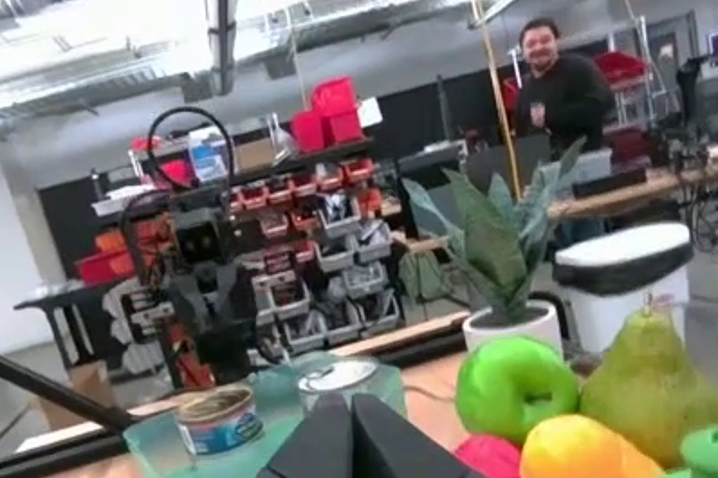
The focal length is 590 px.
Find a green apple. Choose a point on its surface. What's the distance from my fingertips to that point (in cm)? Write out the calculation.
Where the fingertips would meet: at (345, 420), depth ≈ 10.9 cm
Green apple: at (518, 386), depth ≈ 37.2 cm
Forward = object depth - fingertip depth = 37.2 - 10.9 = 26.3 cm
Right of the fingertips ≈ 13.6 cm
Down from the fingertips ≈ 2.4 cm
Distance = sqrt(forward^2 + right^2 + down^2) = sqrt(26.3^2 + 13.6^2 + 2.4^2) = 29.7 cm
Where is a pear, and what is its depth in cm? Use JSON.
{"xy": [646, 401], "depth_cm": 31.6}
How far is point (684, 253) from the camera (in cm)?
200.2
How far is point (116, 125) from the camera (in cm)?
481.3
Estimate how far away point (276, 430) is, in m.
0.680
